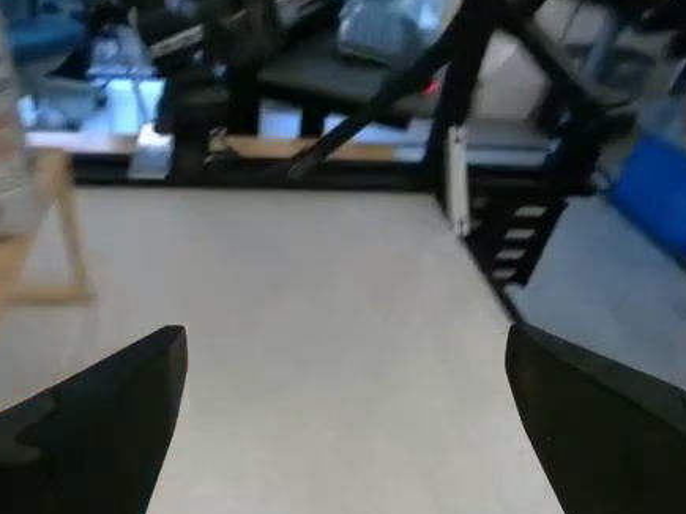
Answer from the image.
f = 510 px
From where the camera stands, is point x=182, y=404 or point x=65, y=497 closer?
point x=65, y=497
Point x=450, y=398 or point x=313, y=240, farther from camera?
point x=313, y=240
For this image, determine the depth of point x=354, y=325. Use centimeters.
55.6
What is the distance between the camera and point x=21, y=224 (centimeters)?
32.4
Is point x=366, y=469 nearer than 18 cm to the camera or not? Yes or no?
No
